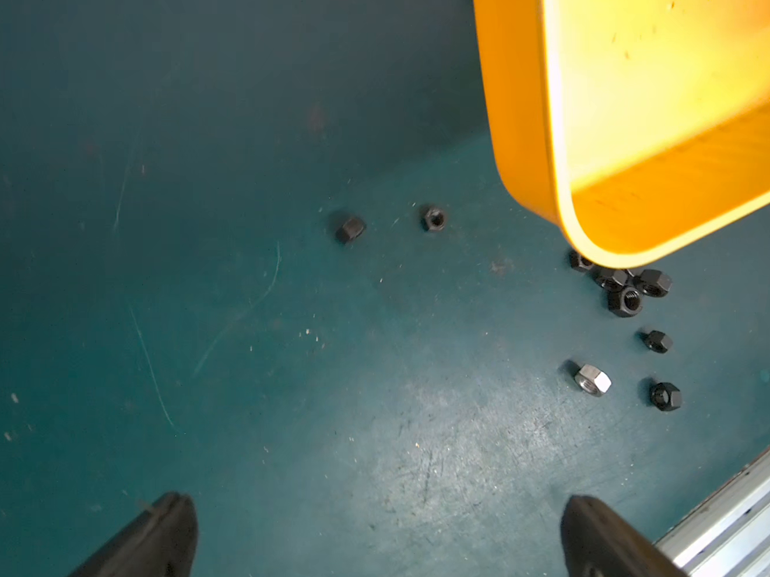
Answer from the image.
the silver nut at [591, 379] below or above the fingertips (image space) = Above.
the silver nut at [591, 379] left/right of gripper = Right.
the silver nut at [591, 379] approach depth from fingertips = 7.5 in.
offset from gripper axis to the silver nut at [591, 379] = 6.7 in right / 4.3 in down.
